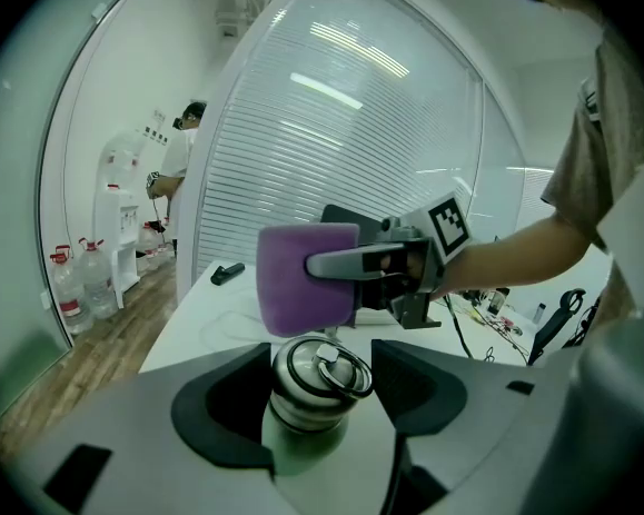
Query: How far back is the point at (379,204) relative to the bottle at (307,387), as seen by the camera?
Result: 22.3 in
Query: camera to the point at (409,140) distance pls
Result: 23.3 in
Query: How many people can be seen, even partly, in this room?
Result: Two people can be seen.
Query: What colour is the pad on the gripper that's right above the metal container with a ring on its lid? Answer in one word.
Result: Purple
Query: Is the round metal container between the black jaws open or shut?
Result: It is shut, with its lid on.
Query: Checking: how far is the spot at (304,278) from my camera right now?
Result: 6.9 in
Query: In the actual world, the bottle at (307,387) is how far from the spot at (304,278)?
Result: 4.5 in
